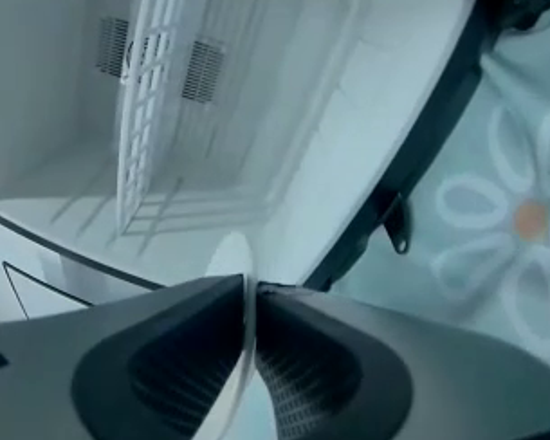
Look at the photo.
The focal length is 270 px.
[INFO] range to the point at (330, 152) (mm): 268
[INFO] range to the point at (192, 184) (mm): 417
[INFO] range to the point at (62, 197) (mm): 297
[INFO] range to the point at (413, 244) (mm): 207
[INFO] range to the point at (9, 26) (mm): 153
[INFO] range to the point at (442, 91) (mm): 158
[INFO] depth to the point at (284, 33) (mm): 289
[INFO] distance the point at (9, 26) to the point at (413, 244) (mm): 431
